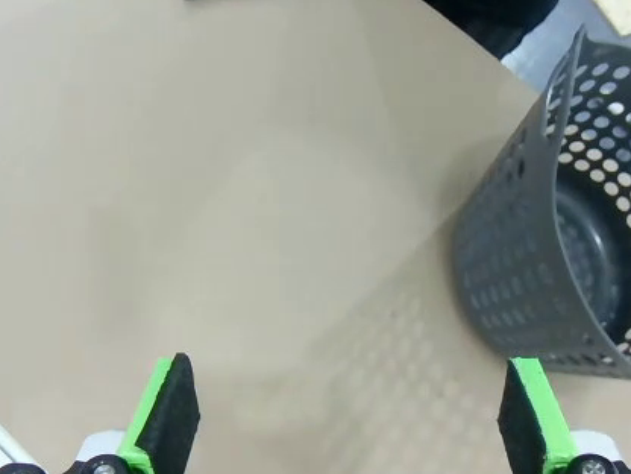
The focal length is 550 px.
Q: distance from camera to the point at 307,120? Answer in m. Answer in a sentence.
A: Looking through the camera, the point at 307,120 is about 0.505 m away.
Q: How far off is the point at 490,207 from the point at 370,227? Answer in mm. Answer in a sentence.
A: The segment joining the point at 370,227 and the point at 490,207 has a length of 129 mm.
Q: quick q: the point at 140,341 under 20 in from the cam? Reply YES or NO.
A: YES
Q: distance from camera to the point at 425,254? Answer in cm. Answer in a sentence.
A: Seen from the camera, the point at 425,254 lies at a depth of 48.9 cm.
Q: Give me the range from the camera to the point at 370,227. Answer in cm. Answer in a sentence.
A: Along the camera's viewing axis, the point at 370,227 is 48.7 cm out.
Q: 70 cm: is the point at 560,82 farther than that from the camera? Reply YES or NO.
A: NO
